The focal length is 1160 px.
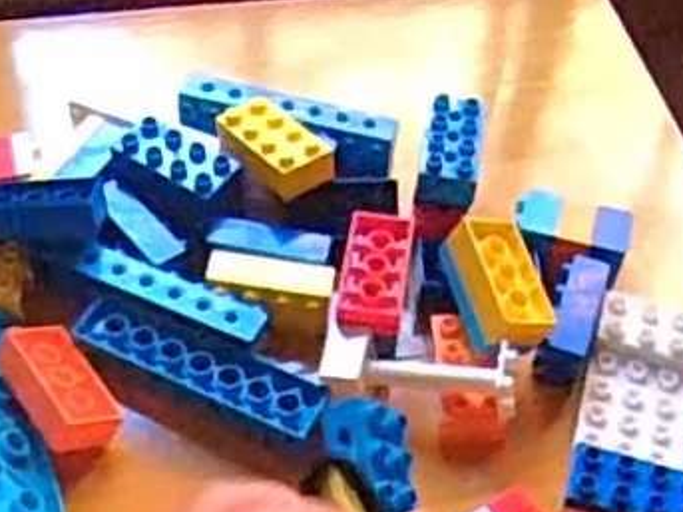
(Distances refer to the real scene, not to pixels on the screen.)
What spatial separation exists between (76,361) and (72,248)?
0.200 ft

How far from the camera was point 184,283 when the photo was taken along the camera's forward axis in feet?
1.907

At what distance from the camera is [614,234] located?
632mm

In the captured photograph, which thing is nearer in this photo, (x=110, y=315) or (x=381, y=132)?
(x=110, y=315)

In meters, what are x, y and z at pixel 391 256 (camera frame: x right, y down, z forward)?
(0.025, 0.000, 0.589)

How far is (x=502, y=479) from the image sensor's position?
0.577 metres

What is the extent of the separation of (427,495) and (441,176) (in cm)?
16.6

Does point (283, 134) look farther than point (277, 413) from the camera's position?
Yes

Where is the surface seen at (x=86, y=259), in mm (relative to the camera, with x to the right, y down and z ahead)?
(-128, 2, 584)

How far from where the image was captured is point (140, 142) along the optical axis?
0.619 m

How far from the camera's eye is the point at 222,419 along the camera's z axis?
55.0 cm

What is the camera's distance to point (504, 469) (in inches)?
22.69

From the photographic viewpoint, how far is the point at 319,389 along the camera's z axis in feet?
1.817

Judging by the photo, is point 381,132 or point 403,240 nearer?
point 403,240

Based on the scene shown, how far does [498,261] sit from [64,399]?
218mm

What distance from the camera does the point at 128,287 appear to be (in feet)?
1.896

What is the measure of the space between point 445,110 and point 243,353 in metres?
0.179

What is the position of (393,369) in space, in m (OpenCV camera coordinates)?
(0.025, 0.055, 0.563)

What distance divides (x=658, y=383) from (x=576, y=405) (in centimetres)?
4.6

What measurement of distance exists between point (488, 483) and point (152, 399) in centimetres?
17.3

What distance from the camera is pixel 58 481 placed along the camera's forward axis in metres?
0.534
